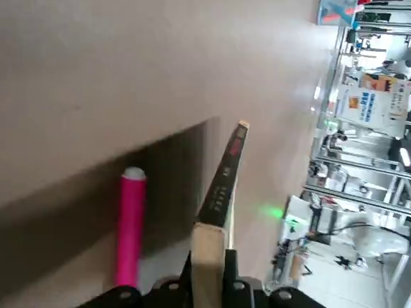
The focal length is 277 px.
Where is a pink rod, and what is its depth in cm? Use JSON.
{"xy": [131, 228], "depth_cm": 20.2}
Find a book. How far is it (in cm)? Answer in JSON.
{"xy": [216, 206], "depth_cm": 12.2}
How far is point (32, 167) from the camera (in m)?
0.13
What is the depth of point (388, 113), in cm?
123.2
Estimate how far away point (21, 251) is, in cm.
13.8
